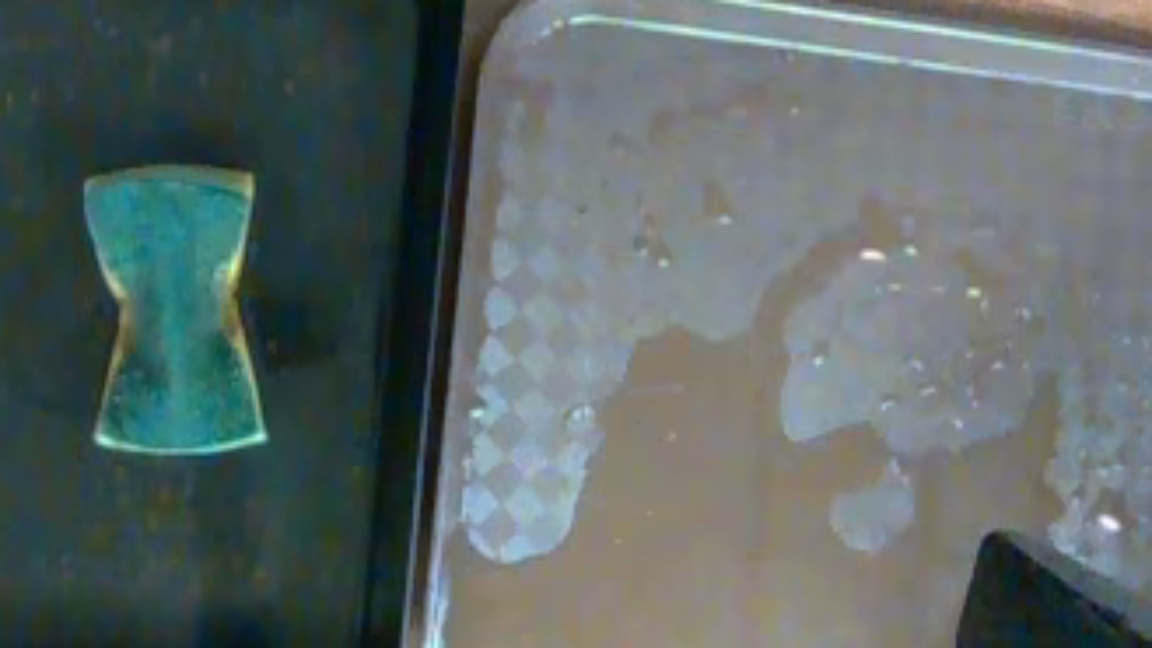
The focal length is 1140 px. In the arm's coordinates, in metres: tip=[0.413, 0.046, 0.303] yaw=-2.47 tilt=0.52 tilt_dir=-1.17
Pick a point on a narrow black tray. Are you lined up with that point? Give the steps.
Narrow black tray: pixel (103, 597)
Where the gripper would land: (272, 333)
Error right in the picture ≈ -0.058 m
Error up in the picture ≈ -0.092 m
Picture right, in the arm's axes = (cos(yaw), sin(yaw)) = (cos(-2.47), sin(-2.47)) = (-0.783, -0.622)
Picture up, in the arm's axes = (-sin(yaw), cos(yaw)) = (0.622, -0.783)
Move = error right × picture right + error up × picture up = -0.058 × (-0.783, -0.622) + (-0.092) × (0.622, -0.783) = (-0.012, 0.108) m
New position = tip + move = (0.413, 0.046) + (-0.012, 0.108) = (0.401, 0.154) m
Distance to move = √((-0.012)² + 0.108²) = 0.109 m
Lined up (within 0.02 m)? 0.109 ≥ 0.02, so no
